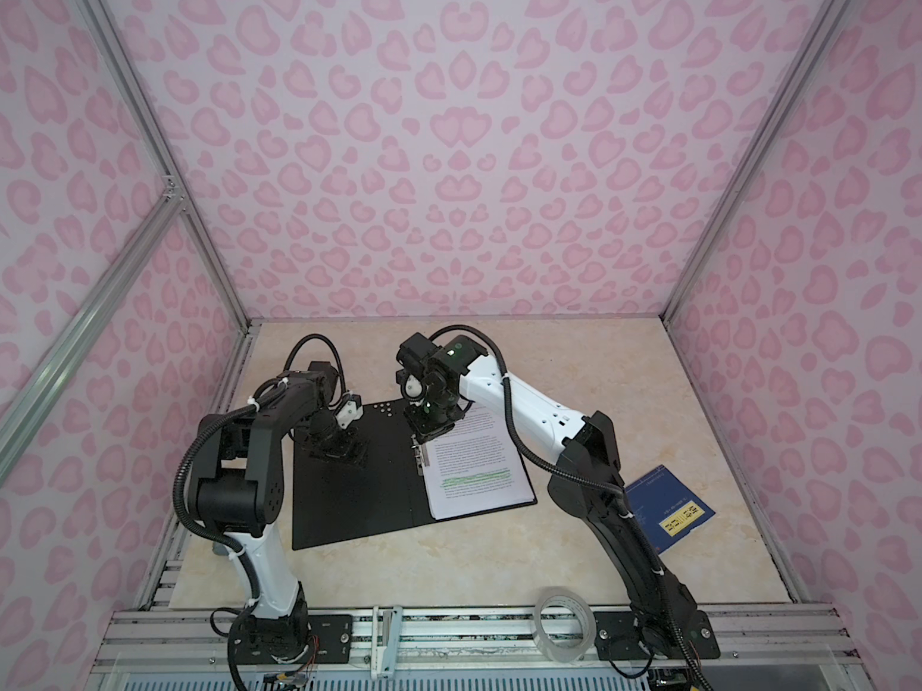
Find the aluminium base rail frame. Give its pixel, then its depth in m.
(797, 644), 0.747 m
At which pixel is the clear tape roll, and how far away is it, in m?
(589, 624), 0.717 m
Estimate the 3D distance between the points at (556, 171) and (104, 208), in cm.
86.3
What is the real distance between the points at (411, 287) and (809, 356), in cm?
86.0
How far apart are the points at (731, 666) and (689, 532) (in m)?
0.209
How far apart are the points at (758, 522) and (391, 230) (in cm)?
101.4
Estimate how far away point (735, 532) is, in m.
0.868
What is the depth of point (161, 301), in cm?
91.9
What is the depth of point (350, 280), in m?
1.157
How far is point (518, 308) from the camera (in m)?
1.250
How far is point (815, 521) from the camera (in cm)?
82.0
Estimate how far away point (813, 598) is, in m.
0.825
